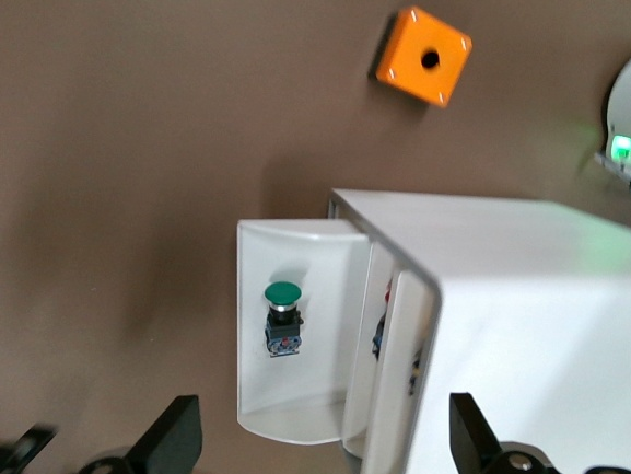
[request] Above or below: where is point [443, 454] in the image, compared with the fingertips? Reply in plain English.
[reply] In the image, point [443, 454] is below the fingertips.
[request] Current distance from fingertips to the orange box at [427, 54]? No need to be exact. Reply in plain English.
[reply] I estimate 40 cm.
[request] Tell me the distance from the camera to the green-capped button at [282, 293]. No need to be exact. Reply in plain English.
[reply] Approximately 45 cm.
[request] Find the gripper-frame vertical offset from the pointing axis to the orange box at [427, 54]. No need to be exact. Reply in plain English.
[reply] Move 23 cm up.
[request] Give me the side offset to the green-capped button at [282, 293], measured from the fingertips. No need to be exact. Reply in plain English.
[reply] Should be 6 cm left.
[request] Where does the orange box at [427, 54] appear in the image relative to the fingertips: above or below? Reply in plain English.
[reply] In the image, the orange box at [427, 54] is above the fingertips.
